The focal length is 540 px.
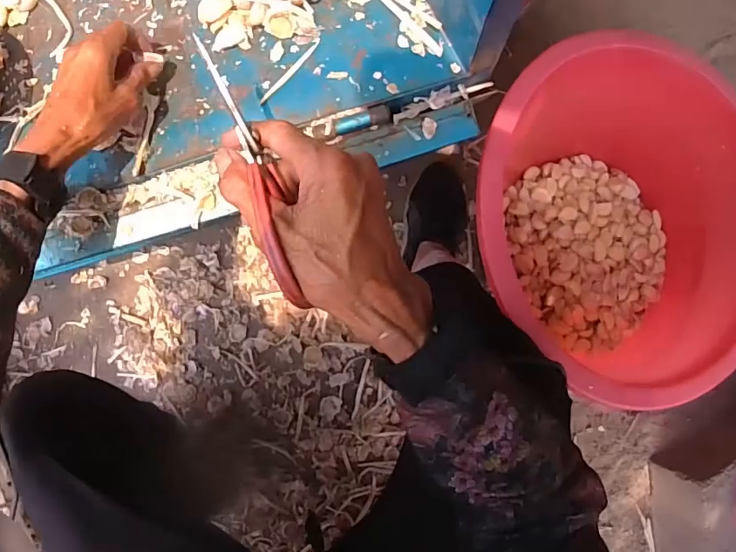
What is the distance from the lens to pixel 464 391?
0.285 meters

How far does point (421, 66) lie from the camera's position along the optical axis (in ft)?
1.387

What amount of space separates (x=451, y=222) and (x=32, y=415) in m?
0.612

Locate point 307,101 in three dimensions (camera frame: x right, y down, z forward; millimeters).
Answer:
(-45, -138, 412)

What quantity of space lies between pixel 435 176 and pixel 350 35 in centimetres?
39.1

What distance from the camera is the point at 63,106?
1.004 feet

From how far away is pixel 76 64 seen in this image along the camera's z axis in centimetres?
31.5

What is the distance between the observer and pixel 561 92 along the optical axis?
696 mm

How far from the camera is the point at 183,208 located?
407 millimetres

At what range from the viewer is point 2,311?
0.268m

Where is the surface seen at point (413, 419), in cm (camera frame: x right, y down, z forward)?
(3.2, 8.8, 32.8)

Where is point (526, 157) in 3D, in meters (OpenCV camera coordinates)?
(0.235, -0.157, 0.742)

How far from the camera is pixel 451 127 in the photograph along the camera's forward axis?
17.24 inches

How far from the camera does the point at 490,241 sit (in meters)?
0.466

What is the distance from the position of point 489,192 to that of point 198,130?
25.8 cm

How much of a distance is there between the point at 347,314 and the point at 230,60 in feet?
0.884
